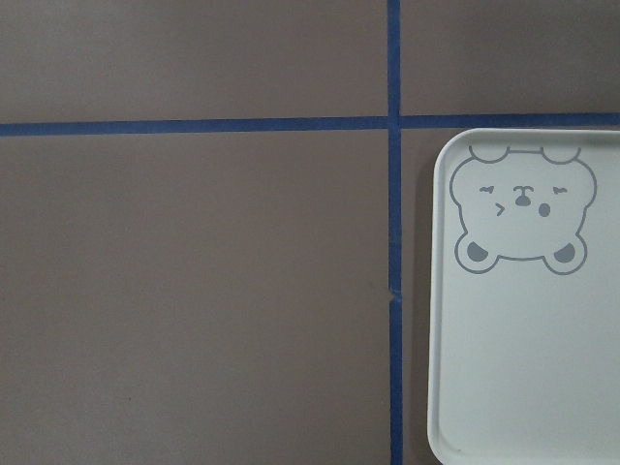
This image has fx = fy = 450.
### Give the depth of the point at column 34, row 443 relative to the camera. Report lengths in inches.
Maybe 14.6 in.

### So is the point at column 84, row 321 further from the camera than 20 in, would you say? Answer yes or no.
no

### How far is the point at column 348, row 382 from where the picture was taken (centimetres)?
It's about 36.0 cm away.

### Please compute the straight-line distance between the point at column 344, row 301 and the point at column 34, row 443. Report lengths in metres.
Roughly 0.283 m.

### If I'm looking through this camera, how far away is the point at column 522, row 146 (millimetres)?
Approximately 347 mm.

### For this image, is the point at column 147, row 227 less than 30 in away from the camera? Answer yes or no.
yes

